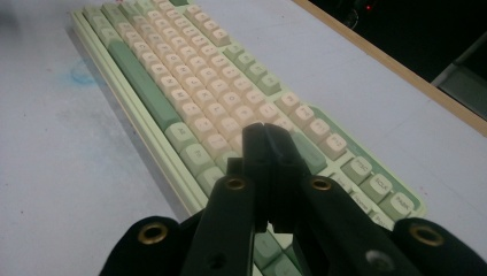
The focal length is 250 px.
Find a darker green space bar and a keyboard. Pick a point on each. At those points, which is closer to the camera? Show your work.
Darker green space bar: pixel (160, 107), depth ≈ 20.1 cm
Keyboard: pixel (195, 89), depth ≈ 22.2 cm
Comparison: 20.1 < 22.2
Closer: darker green space bar
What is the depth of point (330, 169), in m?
0.200
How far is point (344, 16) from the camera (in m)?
1.725
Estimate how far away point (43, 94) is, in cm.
21.6
